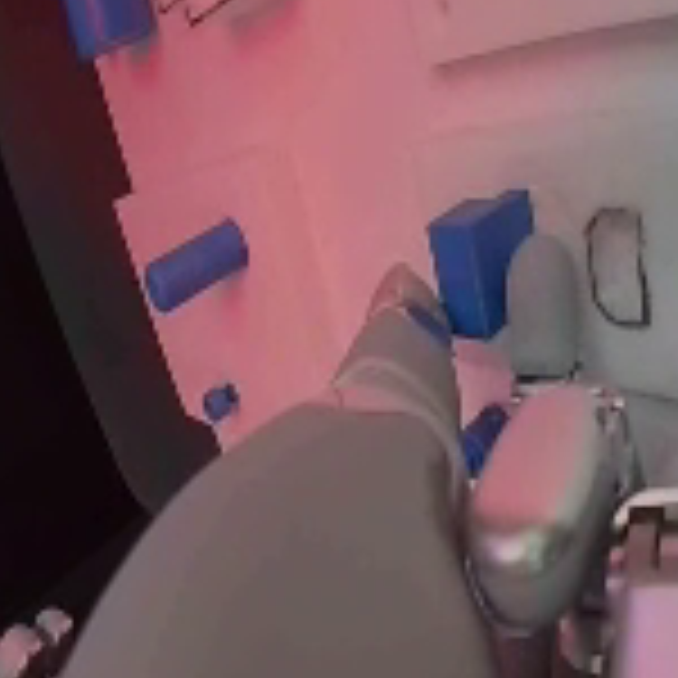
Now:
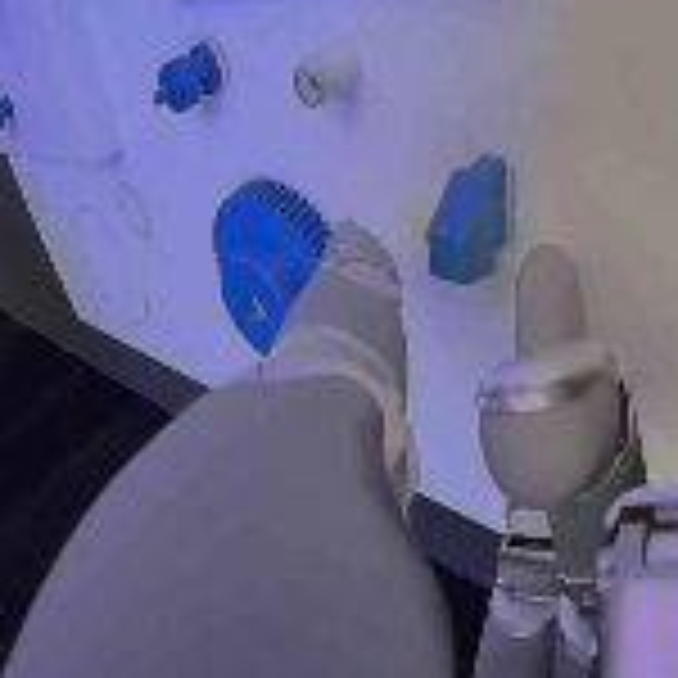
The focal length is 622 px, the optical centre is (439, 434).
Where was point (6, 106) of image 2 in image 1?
[230, 395]
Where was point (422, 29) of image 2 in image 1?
out of view
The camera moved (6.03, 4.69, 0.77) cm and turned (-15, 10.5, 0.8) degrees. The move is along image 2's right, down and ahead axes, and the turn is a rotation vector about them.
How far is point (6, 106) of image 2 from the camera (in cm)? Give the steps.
Same point in image 1: (230, 395)
Lens distortion: too large to triangulate
Estimated depth ~ 23.9 cm
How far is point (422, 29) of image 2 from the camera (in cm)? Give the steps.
Same point in image 1: out of view, so can't triangulate
Estimated depth ~ 13.8 cm
